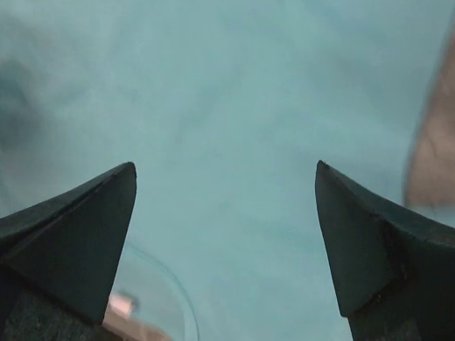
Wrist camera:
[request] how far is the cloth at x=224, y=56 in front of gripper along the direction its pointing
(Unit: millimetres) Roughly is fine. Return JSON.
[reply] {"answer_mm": 146}
